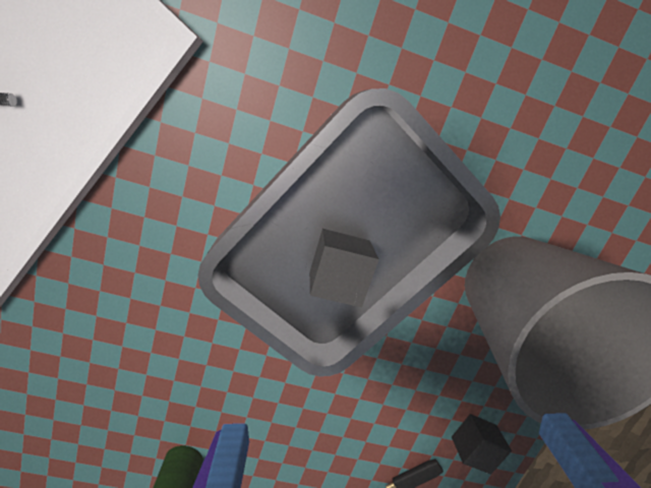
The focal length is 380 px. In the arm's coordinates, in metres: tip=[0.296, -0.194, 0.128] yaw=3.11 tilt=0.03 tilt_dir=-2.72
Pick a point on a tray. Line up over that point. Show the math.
Tray: at (358, 201)
Spot straight below the gripper: (355, 283)
Offset right in the image ≈ 0.005 m
Offset up in the image ≈ 0.035 m
Image right, in the arm's axes = (cos(yaw), sin(yaw)) = (cos(3.11), sin(3.11)) = (-1.000, 0.032)
Image up, in the arm's axes = (-sin(yaw), cos(yaw)) = (-0.032, -1.000)
Move = offset right × image right + offset up × image up = 0.005 × (-1.000, 0.032) + 0.035 × (-0.032, -1.000) = (-0.006, -0.035) m
New position = tip + move = (0.296, -0.194) + (-0.006, -0.035) = (0.290, -0.229) m
Distance to move = √((-0.006)² + (-0.035)²) = 0.036 m
Lined up already (within 0.02 m)? 0.036 ≥ 0.02, so no
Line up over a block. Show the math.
Block: at (342, 267)
Spot straight below the gripper: (355, 283)
Offset right in the image ≈ -0.006 m
Offset up in the image ≈ 0.009 m
Image right, in the arm's axes = (cos(yaw), sin(yaw)) = (cos(3.11), sin(3.11)) = (-1.000, 0.032)
Image up, in the arm's axes = (-sin(yaw), cos(yaw)) = (-0.032, -1.000)
Move = offset right × image right + offset up × image up = -0.006 × (-1.000, 0.032) + 0.009 × (-0.032, -1.000) = (0.006, -0.009) m
New position = tip + move = (0.296, -0.194) + (0.006, -0.009) = (0.302, -0.203) m
Distance to move = √(0.006² + (-0.009)²) = 0.011 m
Lined up already (within 0.02 m)? 0.011 < 0.02, so yes
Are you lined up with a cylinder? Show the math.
Cylinder: at (179, 468)
Spot straight below the gripper: (355, 283)
Offset right in the image ≈ -0.108 m
Offset up in the image ≈ -0.132 m
Image right, in the arm's axes = (cos(yaw), sin(yaw)) = (cos(3.11), sin(3.11)) = (-1.000, 0.032)
Image up, in the arm's axes = (-sin(yaw), cos(yaw)) = (-0.032, -1.000)
Move = offset right × image right + offset up × image up = -0.108 × (-1.000, 0.032) + (-0.132) × (-0.032, -1.000) = (0.112, 0.129) m
New position = tip + move = (0.296, -0.194) + (0.112, 0.129) = (0.408, -0.065) m
Distance to move = √(0.112² + 0.129²) = 0.171 m
Lined up (within 0.02 m)? 0.171 ≥ 0.02, so no
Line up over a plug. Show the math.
Plug: at (417, 475)
Spot straight below the gripper: (355, 283)
Offset right in the image ≈ 0.050 m
Offset up in the image ≈ -0.164 m
Image right, in the arm's axes = (cos(yaw), sin(yaw)) = (cos(3.11), sin(3.11)) = (-1.000, 0.032)
Image up, in the arm's axes = (-sin(yaw), cos(yaw)) = (-0.032, -1.000)
Move = offset right × image right + offset up × image up = 0.050 × (-1.000, 0.032) + (-0.164) × (-0.032, -1.000) = (-0.045, 0.166) m
New position = tip + move = (0.296, -0.194) + (-0.045, 0.166) = (0.251, -0.028) m
Distance to move = √((-0.045)² + 0.166²) = 0.172 m
Lined up already (within 0.02 m)? 0.172 ≥ 0.02, so no
